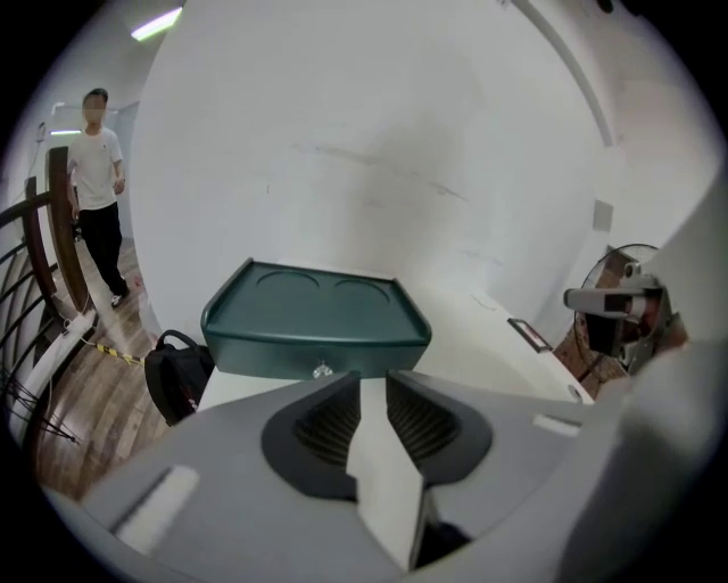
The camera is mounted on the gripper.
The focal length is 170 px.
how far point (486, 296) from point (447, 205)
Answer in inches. 16.5 inches
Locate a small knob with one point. (323, 370)
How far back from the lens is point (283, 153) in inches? I'd estimate 12.3 inches.
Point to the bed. There isn't a bed in this view.
